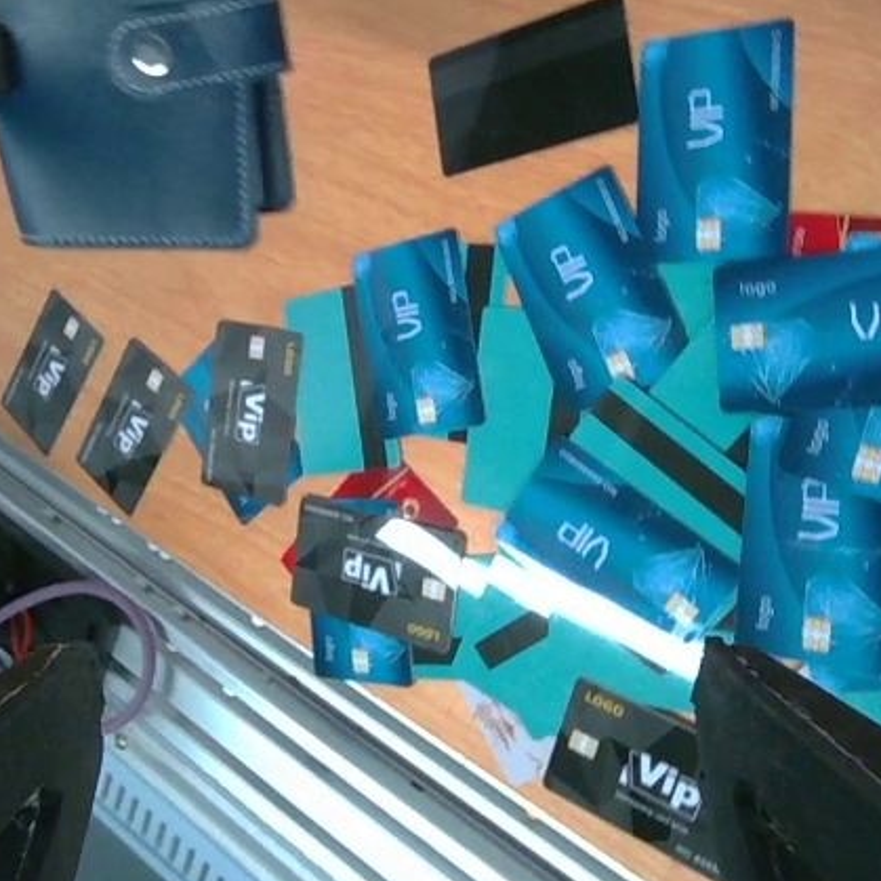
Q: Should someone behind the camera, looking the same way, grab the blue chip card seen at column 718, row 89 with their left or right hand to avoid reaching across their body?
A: right
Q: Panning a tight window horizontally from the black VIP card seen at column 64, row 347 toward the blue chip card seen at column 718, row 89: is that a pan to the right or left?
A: right
